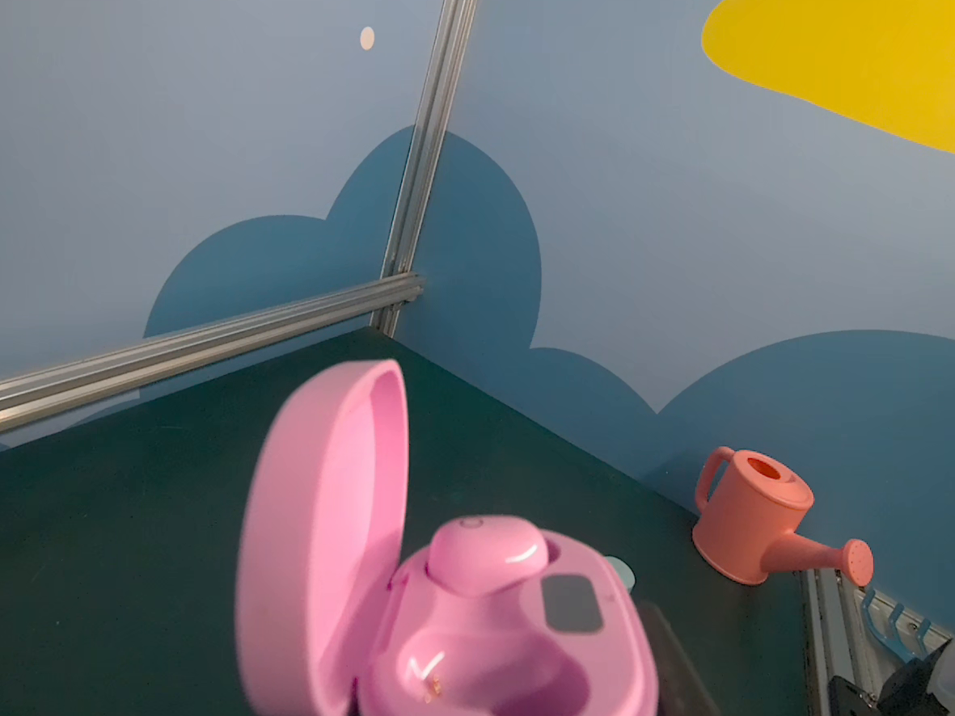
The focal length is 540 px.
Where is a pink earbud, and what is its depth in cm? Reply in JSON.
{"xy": [501, 539], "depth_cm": 8.8}
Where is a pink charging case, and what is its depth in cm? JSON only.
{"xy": [485, 647], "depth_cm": 7.5}
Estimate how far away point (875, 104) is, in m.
0.59
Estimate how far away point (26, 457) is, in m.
0.47
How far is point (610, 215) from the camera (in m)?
0.72
